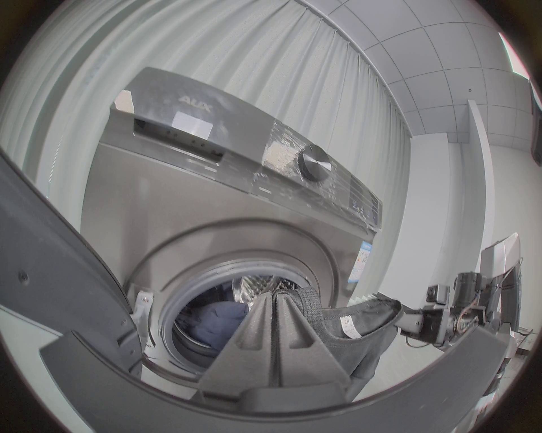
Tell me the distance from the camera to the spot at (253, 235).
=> about 21.5 centimetres
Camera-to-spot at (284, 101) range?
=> about 75.9 centimetres
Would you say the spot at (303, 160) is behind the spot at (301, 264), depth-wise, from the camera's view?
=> no
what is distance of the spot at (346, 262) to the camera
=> about 30.8 centimetres
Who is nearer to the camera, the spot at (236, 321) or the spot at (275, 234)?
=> the spot at (275, 234)
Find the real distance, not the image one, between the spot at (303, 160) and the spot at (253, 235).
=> about 13.0 centimetres
